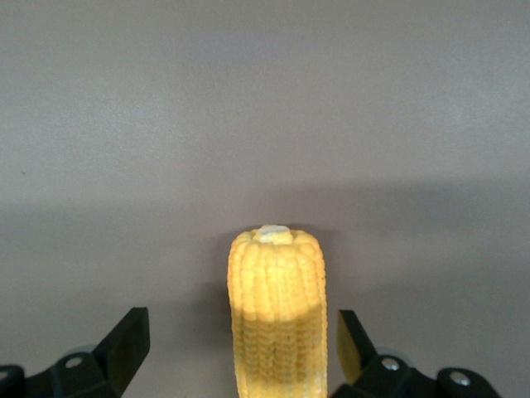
Can you confirm the corn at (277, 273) lies to the right of the end effector? Return a boolean. True
please estimate depth for the corn
[inches] 6 inches
